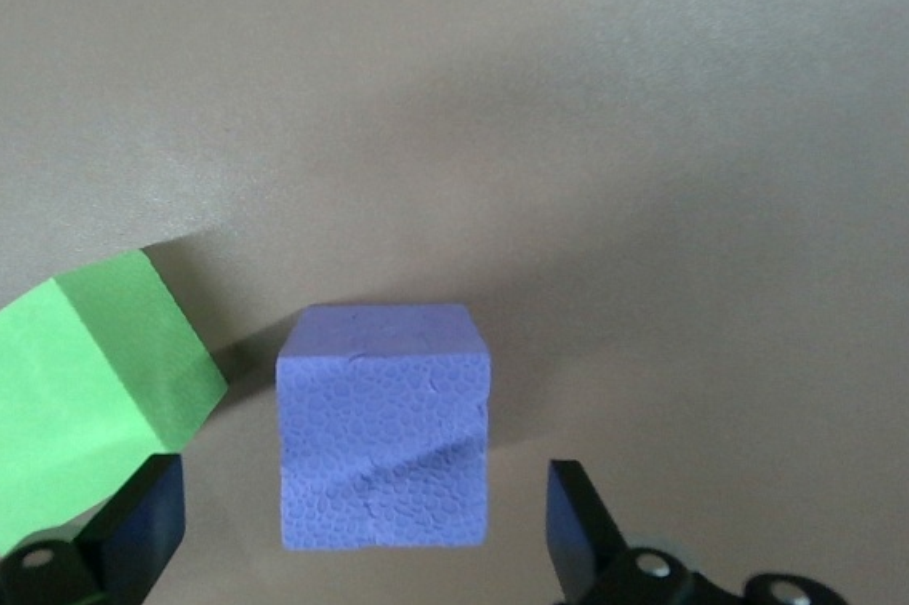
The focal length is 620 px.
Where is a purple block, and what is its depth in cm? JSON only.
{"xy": [380, 384], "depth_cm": 17.0}
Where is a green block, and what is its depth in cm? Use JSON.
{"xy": [36, 413], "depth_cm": 16.9}
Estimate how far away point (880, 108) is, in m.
0.222
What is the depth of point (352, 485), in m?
0.173
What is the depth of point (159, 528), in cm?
13.6
